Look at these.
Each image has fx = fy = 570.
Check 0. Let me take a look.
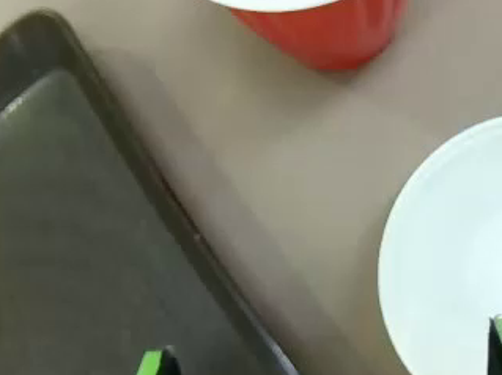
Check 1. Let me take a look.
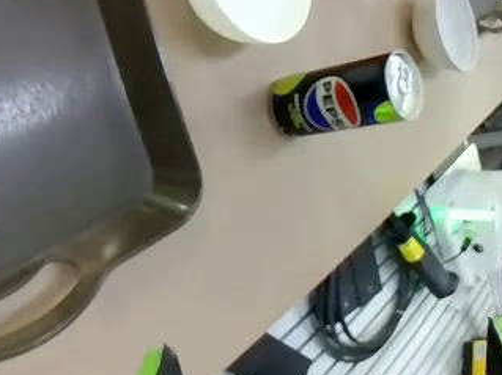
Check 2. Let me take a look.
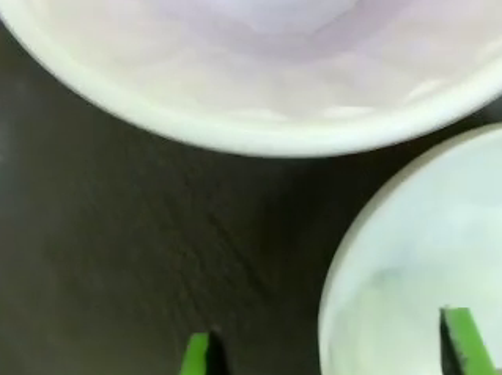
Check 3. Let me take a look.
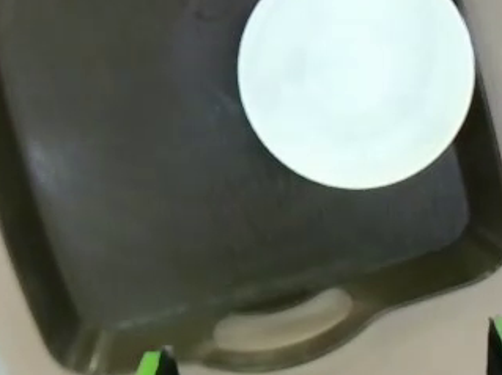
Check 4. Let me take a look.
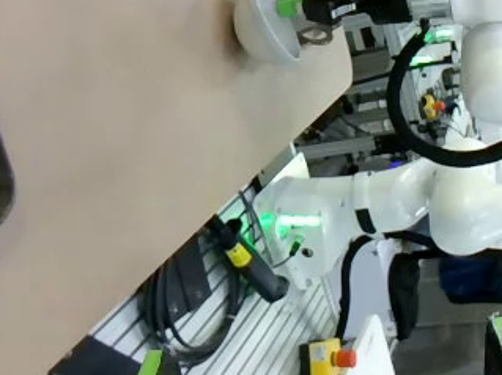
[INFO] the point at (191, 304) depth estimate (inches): 31.0
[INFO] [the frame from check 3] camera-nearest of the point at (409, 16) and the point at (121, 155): point at (409, 16)
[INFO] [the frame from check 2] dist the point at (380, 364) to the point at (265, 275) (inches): 1.9
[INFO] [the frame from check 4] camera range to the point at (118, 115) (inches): 19.6
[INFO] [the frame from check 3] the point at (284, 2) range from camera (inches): 10.4
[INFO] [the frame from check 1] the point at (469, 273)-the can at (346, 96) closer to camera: can at (346, 96)
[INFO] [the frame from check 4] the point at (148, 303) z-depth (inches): 28.5
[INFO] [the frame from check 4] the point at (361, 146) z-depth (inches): 103.4
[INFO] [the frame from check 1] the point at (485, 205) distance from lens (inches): 36.1
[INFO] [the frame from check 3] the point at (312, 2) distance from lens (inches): 10.8
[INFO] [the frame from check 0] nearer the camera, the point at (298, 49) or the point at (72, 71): point at (298, 49)
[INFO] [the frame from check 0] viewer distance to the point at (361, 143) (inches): 9.7
